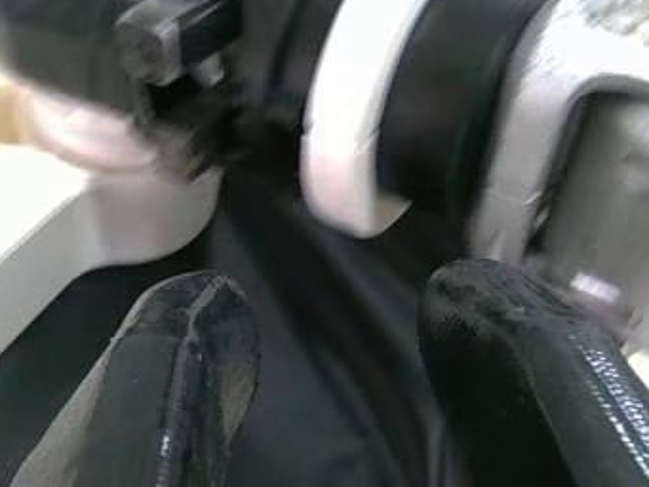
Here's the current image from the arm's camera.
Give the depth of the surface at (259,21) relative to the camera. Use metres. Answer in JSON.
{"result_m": 0.120}
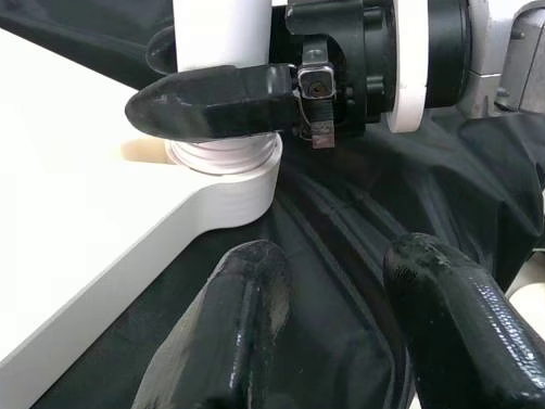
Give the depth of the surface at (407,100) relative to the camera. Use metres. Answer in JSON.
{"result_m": 0.152}
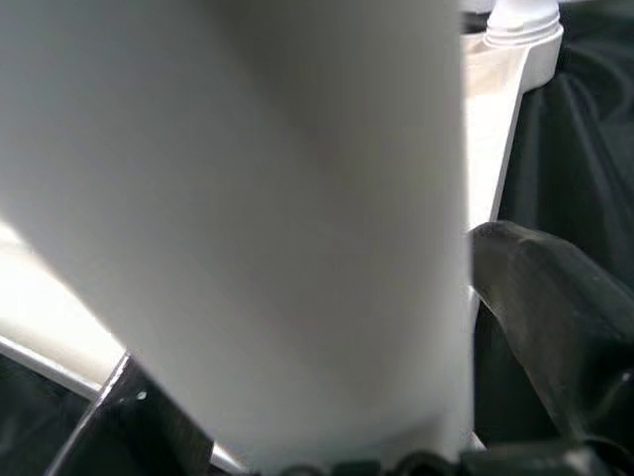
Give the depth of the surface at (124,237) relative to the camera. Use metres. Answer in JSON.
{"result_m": 0.069}
